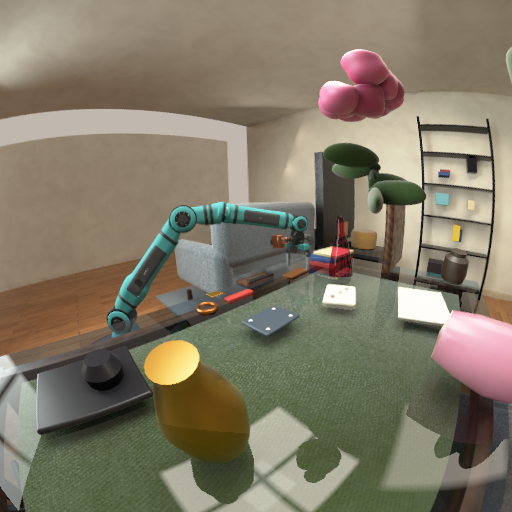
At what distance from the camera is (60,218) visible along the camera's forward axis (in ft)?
11.152

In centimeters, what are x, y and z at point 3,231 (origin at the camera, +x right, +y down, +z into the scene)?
(-509.1, -49.4, 243.9)

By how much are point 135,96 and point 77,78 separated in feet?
3.488

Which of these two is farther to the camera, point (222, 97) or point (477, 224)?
point (222, 97)

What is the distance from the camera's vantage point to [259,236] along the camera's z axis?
2058 mm

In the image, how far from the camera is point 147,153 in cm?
453.2

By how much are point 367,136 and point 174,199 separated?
450.7 centimetres

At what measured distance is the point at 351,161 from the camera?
1.257 ft

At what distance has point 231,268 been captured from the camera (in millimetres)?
1915

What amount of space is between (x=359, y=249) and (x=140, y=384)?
2931mm

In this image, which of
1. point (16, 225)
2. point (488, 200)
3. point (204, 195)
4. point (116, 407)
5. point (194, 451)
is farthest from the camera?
point (204, 195)

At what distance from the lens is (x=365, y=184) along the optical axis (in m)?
3.217

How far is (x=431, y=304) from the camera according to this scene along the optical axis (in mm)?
686

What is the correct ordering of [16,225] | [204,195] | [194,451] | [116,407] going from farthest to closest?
[204,195]
[16,225]
[116,407]
[194,451]

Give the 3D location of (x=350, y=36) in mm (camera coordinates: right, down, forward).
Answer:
(959, -2226, 1357)

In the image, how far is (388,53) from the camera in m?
1.473

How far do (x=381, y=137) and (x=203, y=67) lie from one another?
9.076 feet

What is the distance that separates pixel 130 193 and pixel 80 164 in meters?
1.400

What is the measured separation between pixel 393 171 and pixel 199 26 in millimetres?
3172

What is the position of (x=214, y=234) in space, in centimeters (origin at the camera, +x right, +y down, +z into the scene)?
(-34.3, -17.8, 183.6)

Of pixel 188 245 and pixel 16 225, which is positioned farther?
pixel 16 225

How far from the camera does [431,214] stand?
8.339ft

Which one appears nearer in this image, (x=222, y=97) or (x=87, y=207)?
(x=222, y=97)
